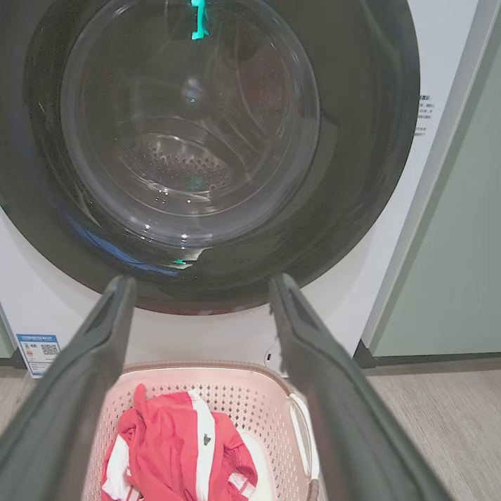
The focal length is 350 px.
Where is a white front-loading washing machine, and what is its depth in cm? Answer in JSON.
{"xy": [187, 138], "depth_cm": 44.5}
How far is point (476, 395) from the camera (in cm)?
68.0
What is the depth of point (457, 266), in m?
0.539
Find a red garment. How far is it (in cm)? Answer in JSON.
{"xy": [190, 466], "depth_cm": 46.0}
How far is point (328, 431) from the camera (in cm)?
6.4
